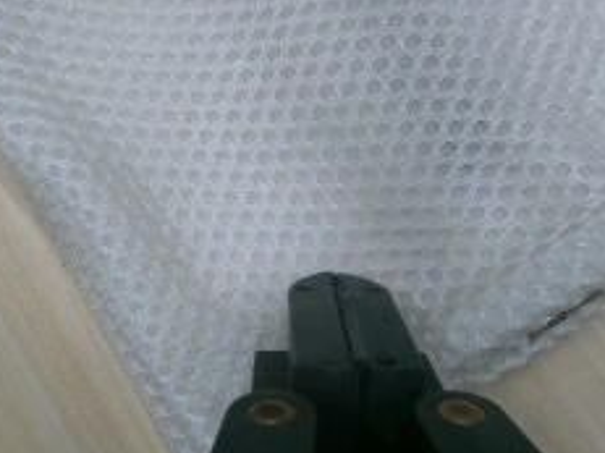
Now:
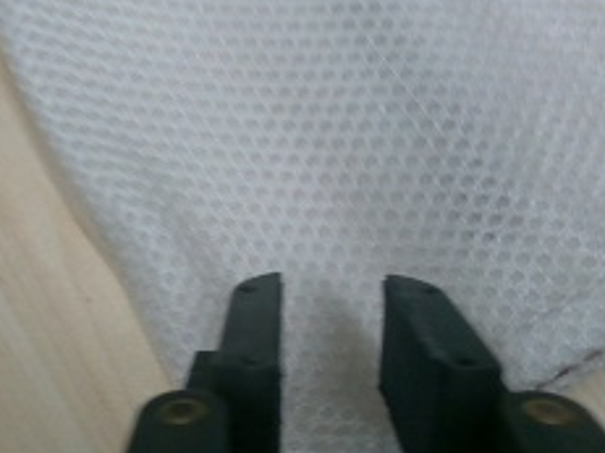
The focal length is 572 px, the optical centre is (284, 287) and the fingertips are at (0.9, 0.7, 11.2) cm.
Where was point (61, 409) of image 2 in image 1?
[36, 389]
